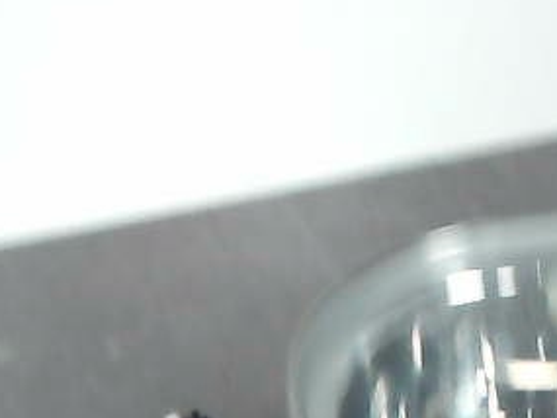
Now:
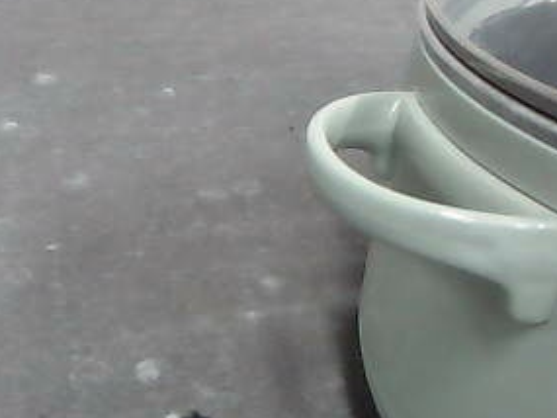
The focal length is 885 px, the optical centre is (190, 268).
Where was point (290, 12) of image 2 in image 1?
[212, 241]
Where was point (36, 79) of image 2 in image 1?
out of view
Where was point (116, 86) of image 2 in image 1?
[66, 352]
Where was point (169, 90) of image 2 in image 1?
[114, 349]
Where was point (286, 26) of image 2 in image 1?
[210, 257]
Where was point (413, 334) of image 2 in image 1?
out of view
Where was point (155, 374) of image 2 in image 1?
out of view
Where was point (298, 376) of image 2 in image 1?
out of view
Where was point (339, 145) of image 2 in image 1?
out of view
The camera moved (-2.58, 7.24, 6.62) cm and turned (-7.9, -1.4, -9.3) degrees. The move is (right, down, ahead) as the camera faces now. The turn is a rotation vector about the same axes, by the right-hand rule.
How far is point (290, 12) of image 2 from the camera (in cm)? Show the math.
Same point in image 1: (212, 241)
Lens distortion: small
With the camera's turn undone = (212, 241) rotated by (7.9, 1.4, 9.3) degrees = (248, 124)
Parallax in y = 124 - 12 = 112 px
Pixels from centre = 124 - 268 = -144 px
Depth = (focal length * move down - pixels from centre * move ahead) / parallax = (885 * 7.24 - (-144) * 6.62) / 112 = (6407.4 - (-953.28)) / 112 = 7360.68 / 112 = 65.7 cm
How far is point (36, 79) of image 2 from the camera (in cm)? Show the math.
Same point in image 1: out of view, so can't triangulate
Depth by eye ~ 55.6 cm
